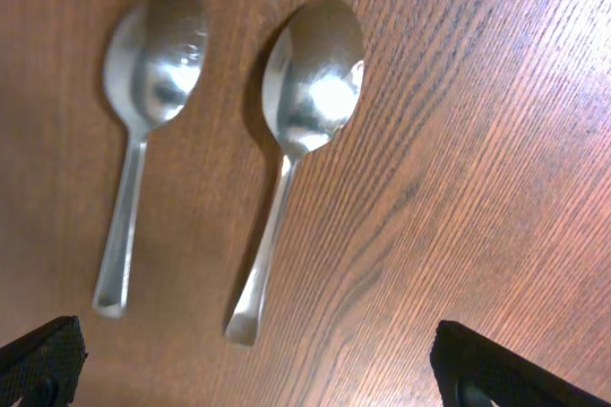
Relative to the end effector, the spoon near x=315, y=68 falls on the right.
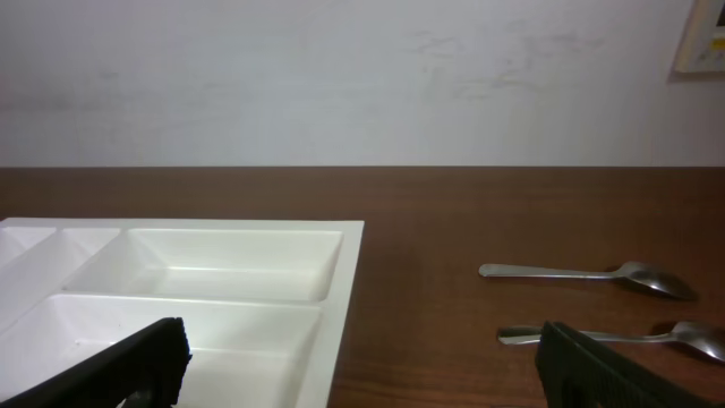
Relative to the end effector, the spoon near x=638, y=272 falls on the right.
